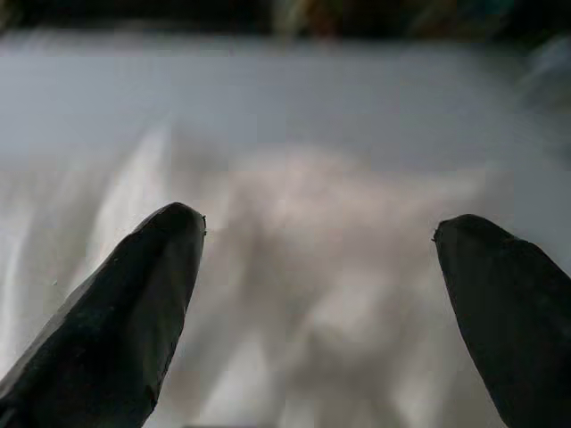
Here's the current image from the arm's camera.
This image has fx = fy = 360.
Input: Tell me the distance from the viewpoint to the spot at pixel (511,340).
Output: Roughly 7.1 centimeters.
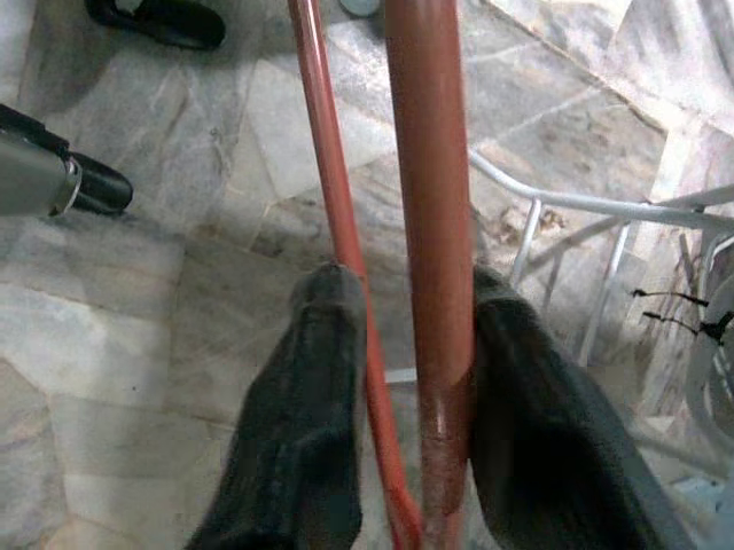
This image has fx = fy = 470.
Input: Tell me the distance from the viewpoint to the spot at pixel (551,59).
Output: Roughly 94.6 centimeters.
